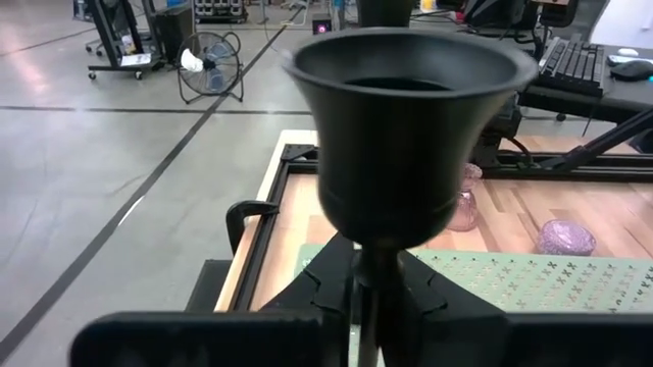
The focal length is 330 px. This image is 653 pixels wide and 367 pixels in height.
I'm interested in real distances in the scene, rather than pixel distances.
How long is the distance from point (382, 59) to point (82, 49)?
5.820 meters

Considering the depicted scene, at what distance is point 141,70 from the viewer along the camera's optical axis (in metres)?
3.590

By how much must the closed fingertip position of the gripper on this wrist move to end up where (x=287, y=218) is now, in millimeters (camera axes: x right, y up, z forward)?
(-77, -32, 422)

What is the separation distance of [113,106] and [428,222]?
11.900 feet

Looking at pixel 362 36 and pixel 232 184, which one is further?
pixel 232 184

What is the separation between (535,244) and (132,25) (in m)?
3.912

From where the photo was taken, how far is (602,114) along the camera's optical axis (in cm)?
75.8

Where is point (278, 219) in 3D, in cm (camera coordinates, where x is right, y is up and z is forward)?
(-8.2, -5.2, 52.9)

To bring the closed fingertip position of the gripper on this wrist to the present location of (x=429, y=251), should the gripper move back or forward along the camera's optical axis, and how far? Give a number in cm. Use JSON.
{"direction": "forward", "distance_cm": 17.9}

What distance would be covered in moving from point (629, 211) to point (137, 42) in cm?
398.5

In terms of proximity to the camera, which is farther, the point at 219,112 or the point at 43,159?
the point at 219,112

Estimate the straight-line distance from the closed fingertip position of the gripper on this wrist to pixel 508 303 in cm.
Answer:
19.6

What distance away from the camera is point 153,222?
5.839ft

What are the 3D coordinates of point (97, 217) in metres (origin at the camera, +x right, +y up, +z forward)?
(-1.286, -0.171, 1.816)

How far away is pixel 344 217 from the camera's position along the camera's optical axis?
7.0cm

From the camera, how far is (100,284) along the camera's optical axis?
1.449 meters

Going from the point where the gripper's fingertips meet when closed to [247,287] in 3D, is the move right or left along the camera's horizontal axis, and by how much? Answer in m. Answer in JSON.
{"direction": "left", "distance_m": 0.113}

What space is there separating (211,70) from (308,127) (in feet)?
4.267

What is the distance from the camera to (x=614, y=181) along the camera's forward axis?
1.982ft

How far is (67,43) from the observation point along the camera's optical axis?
15.223ft

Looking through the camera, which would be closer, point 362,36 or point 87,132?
point 362,36

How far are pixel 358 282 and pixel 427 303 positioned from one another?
2.1cm

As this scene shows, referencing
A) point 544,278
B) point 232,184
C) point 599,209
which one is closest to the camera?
point 544,278

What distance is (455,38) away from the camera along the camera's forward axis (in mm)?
77

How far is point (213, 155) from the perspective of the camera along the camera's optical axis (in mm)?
2351

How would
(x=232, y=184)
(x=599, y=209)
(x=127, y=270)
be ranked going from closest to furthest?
(x=599, y=209) < (x=127, y=270) < (x=232, y=184)

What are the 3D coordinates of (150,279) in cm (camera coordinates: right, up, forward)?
(-79.9, -41.6, 146.6)
